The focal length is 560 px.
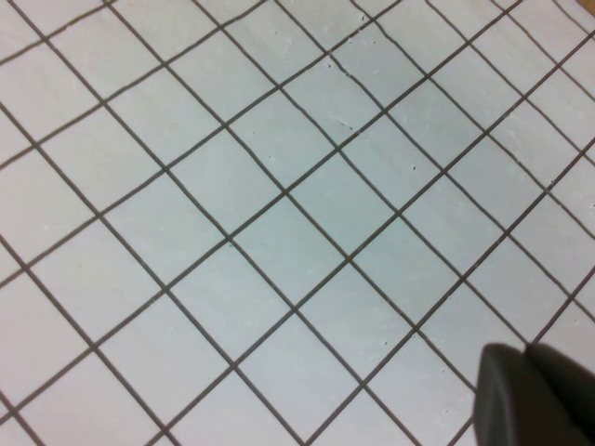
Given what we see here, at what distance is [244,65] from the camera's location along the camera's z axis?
31.7 cm

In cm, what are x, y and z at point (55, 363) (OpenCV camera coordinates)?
(-10.6, 5.7, 25.1)

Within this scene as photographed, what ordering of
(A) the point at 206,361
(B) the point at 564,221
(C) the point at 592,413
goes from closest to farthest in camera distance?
(C) the point at 592,413 < (A) the point at 206,361 < (B) the point at 564,221

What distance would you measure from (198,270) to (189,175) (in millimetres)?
51

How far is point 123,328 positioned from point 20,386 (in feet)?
0.156

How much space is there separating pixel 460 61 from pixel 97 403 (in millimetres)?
279

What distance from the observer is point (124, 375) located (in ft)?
0.836

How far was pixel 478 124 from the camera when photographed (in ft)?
1.105

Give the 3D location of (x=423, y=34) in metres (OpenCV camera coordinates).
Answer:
(0.078, -0.123, 0.349)

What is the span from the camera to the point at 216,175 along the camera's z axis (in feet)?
0.962

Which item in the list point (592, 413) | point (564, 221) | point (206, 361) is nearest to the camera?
point (592, 413)

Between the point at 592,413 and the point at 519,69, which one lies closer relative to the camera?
the point at 592,413

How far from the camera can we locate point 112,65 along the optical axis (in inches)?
11.84

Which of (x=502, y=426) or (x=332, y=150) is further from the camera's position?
(x=332, y=150)

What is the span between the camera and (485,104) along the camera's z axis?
342mm

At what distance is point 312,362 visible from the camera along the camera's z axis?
27.3 cm

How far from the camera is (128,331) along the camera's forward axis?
0.261m

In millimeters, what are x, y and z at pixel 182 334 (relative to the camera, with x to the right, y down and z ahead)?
(-53, 47, 265)

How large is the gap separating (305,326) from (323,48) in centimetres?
16.3

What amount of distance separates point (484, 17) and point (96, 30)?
0.236 meters

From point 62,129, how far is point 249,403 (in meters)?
0.163

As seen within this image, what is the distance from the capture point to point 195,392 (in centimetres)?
25.8
